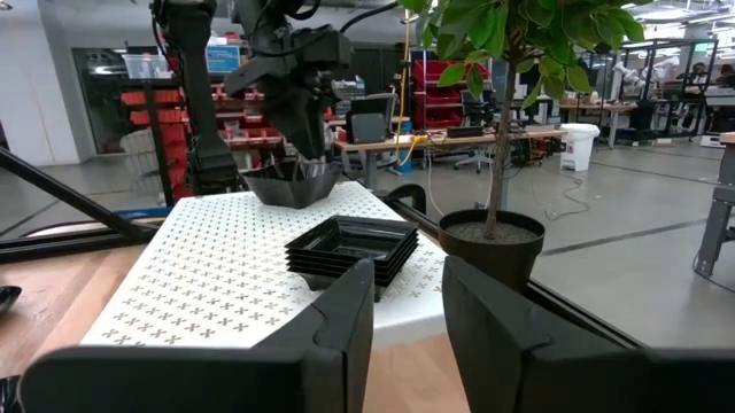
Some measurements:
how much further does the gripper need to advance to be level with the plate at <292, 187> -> 25.7 cm along the approach axis.
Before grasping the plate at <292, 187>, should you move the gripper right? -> No
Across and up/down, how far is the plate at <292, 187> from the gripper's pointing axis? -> It's 8.8 cm to the left and 5.3 cm down.
